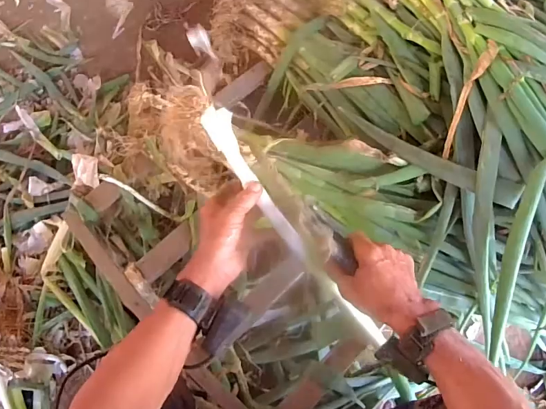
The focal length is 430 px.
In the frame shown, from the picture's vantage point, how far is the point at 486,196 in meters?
0.55

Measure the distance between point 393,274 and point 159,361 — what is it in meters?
0.28

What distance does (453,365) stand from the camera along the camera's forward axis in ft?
1.31

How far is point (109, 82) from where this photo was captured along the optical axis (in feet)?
4.18

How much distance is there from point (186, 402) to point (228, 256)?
0.663 feet

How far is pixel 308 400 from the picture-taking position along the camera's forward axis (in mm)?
615

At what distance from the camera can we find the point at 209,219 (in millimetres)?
523

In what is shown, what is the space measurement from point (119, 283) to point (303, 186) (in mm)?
349

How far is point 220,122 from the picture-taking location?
1.821 feet

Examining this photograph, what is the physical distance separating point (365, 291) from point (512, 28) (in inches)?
17.76

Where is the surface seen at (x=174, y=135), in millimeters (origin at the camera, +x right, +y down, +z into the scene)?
(-142, -97, 594)

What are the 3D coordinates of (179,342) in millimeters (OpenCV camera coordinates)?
(-104, 157, 449)

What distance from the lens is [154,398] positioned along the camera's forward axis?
1.358 feet

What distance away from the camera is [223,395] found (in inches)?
23.87

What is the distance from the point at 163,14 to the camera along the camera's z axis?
1409mm

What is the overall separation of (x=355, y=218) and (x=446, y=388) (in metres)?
0.33

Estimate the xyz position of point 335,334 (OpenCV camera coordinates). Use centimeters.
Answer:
(9.5, 20.7, 64.5)
